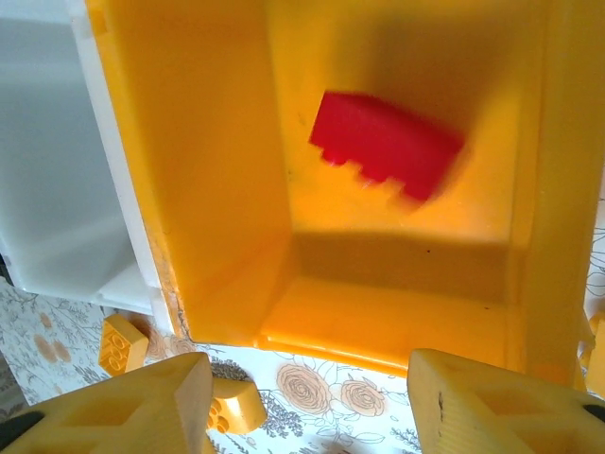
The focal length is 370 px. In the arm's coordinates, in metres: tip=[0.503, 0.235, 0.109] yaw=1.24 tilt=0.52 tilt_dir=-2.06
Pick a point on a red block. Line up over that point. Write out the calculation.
Red block: pixel (357, 128)
Going straight down, the gripper lands at: (403, 244)
Error right in the picture ≈ -0.009 m
Error up in the picture ≈ 0.054 m
Picture right, in the arm's axes = (cos(yaw), sin(yaw)) = (cos(1.24), sin(1.24)) = (0.325, 0.946)
Picture up, in the arm's axes = (-sin(yaw), cos(yaw)) = (-0.946, 0.325)
Move = error right × picture right + error up × picture up = -0.009 × (0.325, 0.946) + 0.054 × (-0.946, 0.325) = (-0.054, 0.009) m
Goal = tip + move = (0.503, 0.235) + (-0.054, 0.009) = (0.449, 0.244) m
Distance to move = √((-0.054)² + 0.009²) = 0.055 m
Lined up before the move (within 0.02 m)? 0.055 ≥ 0.02, so no
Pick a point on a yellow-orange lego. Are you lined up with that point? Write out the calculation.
Yellow-orange lego: pixel (125, 344)
Going straight down, the gripper lands at: (403, 244)
Error right in the picture ≈ -0.200 m
Error up in the picture ≈ -0.116 m
Picture right, in the arm's axes = (cos(yaw), sin(yaw)) = (cos(1.24), sin(1.24)) = (0.325, 0.946)
Picture up, in the arm's axes = (-sin(yaw), cos(yaw)) = (-0.946, 0.325)
Move = error right × picture right + error up × picture up = -0.200 × (0.325, 0.946) + (-0.116) × (-0.946, 0.325) = (0.045, -0.227) m
Goal = tip + move = (0.503, 0.235) + (0.045, -0.227) = (0.548, 0.008) m
Distance to move = √(0.045² + (-0.227)²) = 0.231 m
Lined up (within 0.02 m)? 0.231 ≥ 0.02, so no
